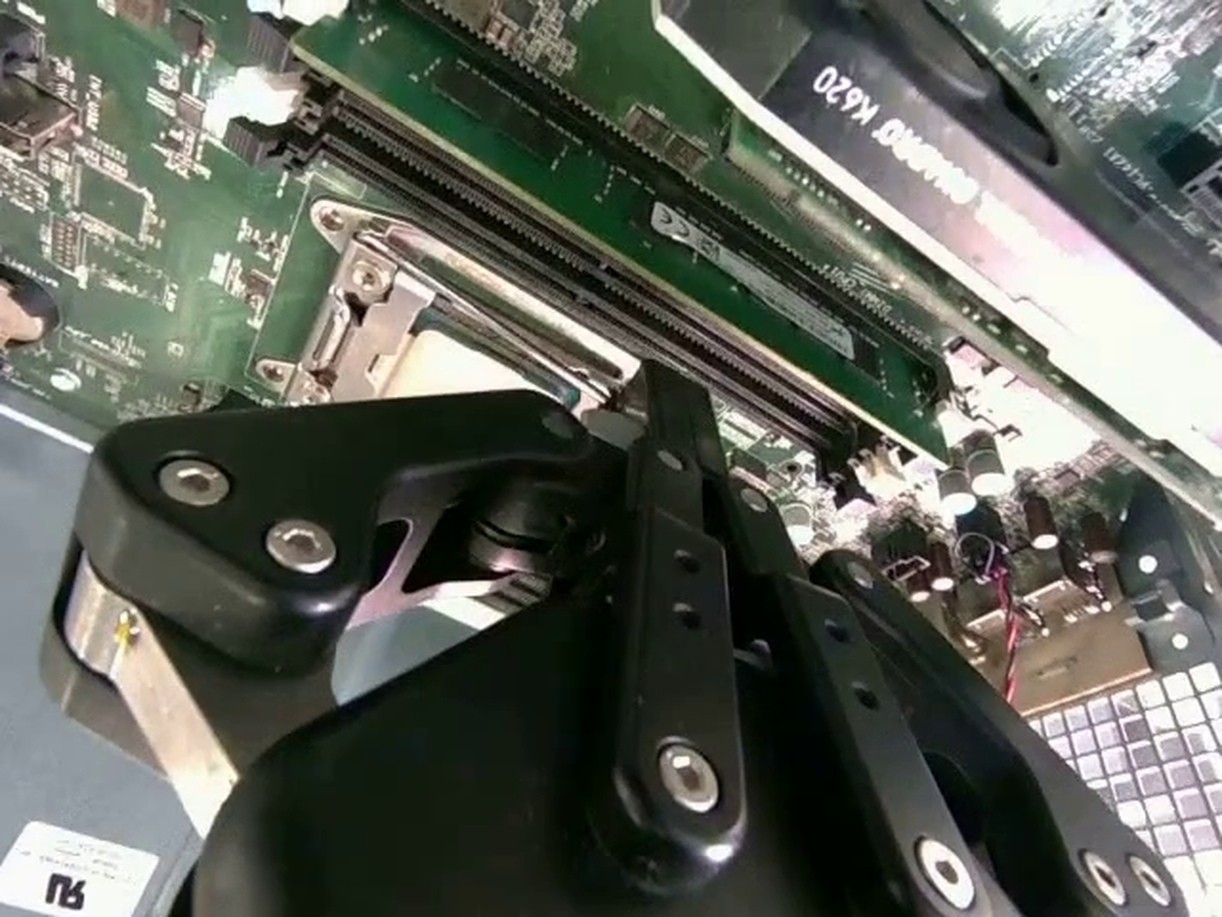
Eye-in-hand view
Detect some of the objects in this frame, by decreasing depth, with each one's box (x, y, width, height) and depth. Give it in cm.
green computer motherboard: [0, 0, 1222, 544], 18.1 cm
green RAM module: [428, 0, 538, 352], 13.2 cm
green RAM module: [294, 2, 651, 456], 12.8 cm

